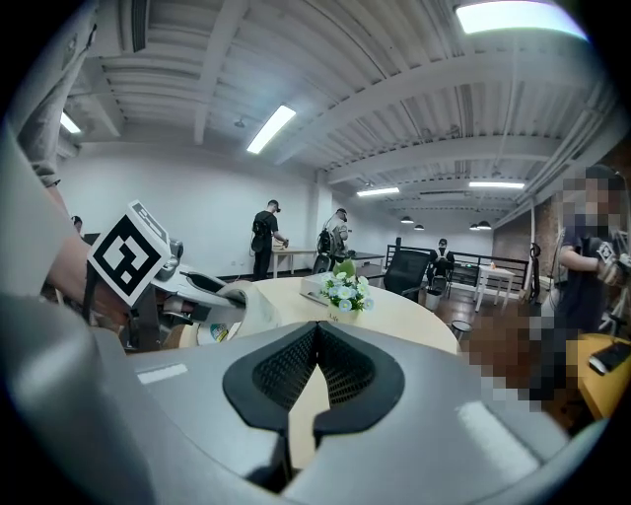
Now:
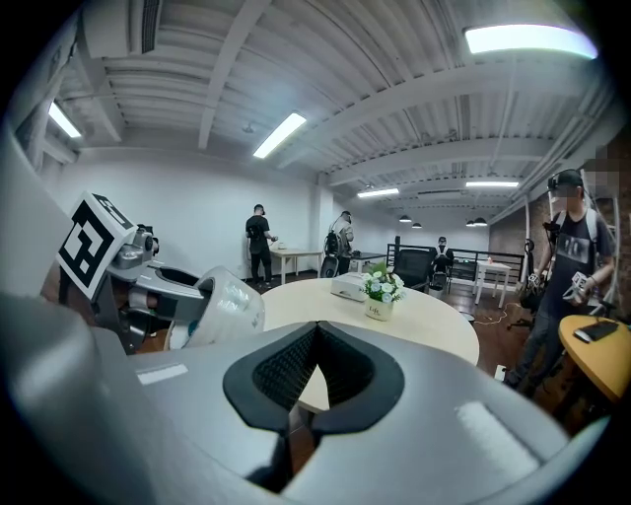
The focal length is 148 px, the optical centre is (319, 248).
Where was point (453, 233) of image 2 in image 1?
[455, 236]
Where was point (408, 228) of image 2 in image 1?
[410, 229]
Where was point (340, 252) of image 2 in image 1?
[333, 251]
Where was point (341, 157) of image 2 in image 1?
[339, 153]
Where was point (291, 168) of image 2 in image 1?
[289, 164]
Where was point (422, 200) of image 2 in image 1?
[424, 201]
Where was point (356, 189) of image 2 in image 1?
[356, 188]
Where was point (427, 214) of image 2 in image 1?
[429, 216]
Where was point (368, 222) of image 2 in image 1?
[369, 222]
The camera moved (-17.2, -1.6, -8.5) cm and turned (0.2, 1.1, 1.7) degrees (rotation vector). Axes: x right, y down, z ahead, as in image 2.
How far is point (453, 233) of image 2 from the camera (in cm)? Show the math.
In image 1: (455, 236)
Lens distortion: too large to triangulate
Estimated depth ≈ 409.6 cm
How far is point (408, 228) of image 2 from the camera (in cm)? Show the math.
In image 1: (410, 229)
Lens distortion: too large to triangulate
Estimated depth ≈ 533.7 cm
